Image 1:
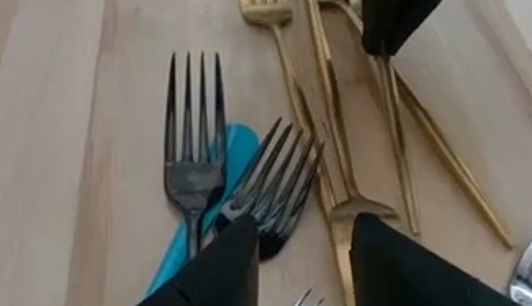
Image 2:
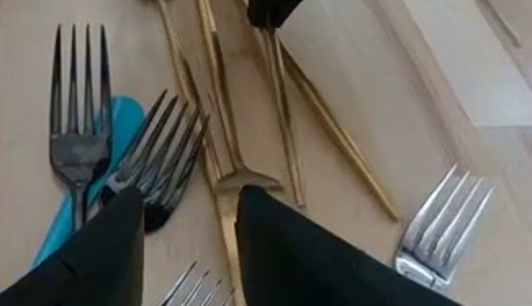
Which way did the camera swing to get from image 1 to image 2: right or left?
Right.
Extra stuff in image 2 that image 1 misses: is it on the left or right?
Right.
